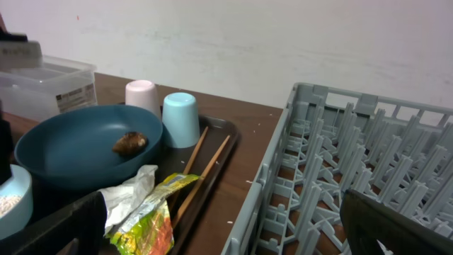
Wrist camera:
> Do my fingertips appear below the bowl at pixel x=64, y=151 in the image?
Yes.
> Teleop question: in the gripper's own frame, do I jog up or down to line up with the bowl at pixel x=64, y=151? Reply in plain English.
In the gripper's own frame, pointing straight at the bowl at pixel x=64, y=151 requires the gripper to move down.
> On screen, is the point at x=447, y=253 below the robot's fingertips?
Yes.
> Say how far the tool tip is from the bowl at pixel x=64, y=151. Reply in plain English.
The gap between the jaw tips and the bowl at pixel x=64, y=151 is about 385 mm.
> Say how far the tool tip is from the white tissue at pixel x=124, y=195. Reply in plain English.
The gap between the jaw tips and the white tissue at pixel x=124, y=195 is about 212 mm.
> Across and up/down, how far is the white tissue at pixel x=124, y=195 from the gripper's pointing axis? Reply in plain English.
The sideways and vertical offset from the gripper's axis to the white tissue at pixel x=124, y=195 is 117 mm left and 113 mm down.
